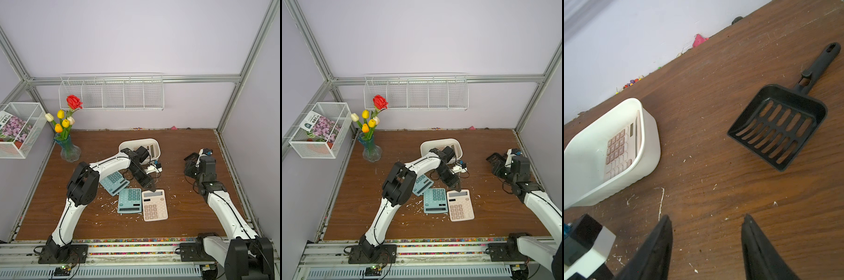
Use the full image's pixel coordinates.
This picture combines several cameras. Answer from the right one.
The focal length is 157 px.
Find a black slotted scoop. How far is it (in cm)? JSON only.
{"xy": [779, 126], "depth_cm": 25.0}
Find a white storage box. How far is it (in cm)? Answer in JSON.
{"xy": [635, 180], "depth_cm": 31.3}
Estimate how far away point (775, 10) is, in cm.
36.3
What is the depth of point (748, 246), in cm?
7.9
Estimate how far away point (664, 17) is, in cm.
38.6
